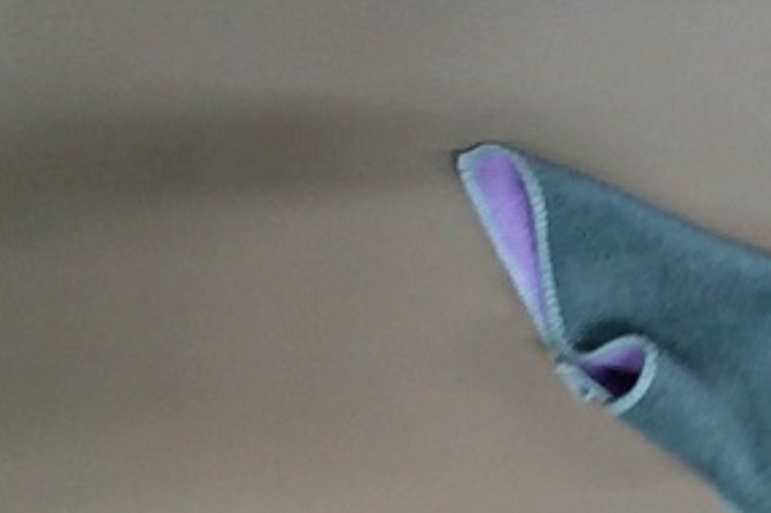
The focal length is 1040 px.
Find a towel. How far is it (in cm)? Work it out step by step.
Pixel: (718, 347)
Opposite edges: (587, 399), (708, 234)
Size in the image = √((708 − 587)² + (399 − 234)²) = 205 px
Actual size ≈ 8.6 cm
Depth = focal length × actual size ÷ size in the image = 1040 × 8.6 ÷ 205 = 43.6 cm
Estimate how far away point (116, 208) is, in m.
0.412
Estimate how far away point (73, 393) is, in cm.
44.2
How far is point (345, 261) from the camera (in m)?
0.433
